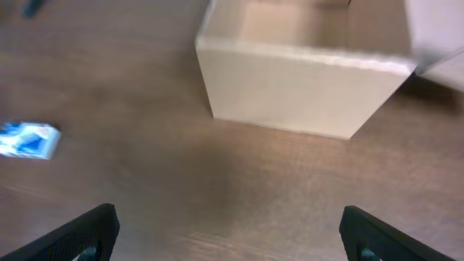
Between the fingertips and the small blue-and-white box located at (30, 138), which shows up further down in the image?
the fingertips

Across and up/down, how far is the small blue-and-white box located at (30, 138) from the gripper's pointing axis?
202 mm left, then 34 mm down

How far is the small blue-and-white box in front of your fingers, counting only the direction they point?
136 mm

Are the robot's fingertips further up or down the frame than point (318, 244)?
up

